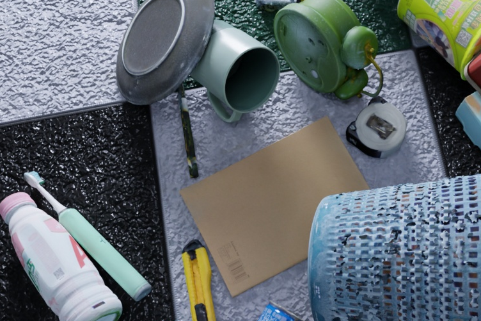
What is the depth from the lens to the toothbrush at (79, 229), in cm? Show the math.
Opposite edges: (25, 173), (145, 296)
Physical size parallel to the image plane ≈ 21.1 cm
Apparent size = √((145 - 25)² + (296 - 173)²) = 172 px
Focal length ≈ 590 px
Depth = focal length × physical size / apparent size = 590 × 21.1 / 172 = 72.4 cm
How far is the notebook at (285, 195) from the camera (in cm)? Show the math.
Opposite edges: (207, 246), (359, 168)
Physical size parallel to the image plane ≈ 21.0 cm
Apparent size = √((359 - 207)² + (246 - 168)²) = 171 px
Depth = focal length × physical size / apparent size = 590 × 21.0 / 171 = 72.5 cm
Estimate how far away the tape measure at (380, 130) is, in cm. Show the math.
Opposite edges: (395, 106), (362, 152)
Physical size parallel to the image plane ≈ 6.9 cm
Apparent size = √((395 - 362)² + (152 - 106)²) = 57 px
Depth = focal length × physical size / apparent size = 590 × 6.9 / 57 = 71.4 cm
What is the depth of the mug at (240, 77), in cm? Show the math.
Opposite edges: (258, 41), (220, 117)
Physical size parallel to the image plane ≈ 10.6 cm
Apparent size = √((258 - 220)² + (117 - 41)²) = 85 px
Depth = focal length × physical size / apparent size = 590 × 10.6 / 85 = 73.6 cm
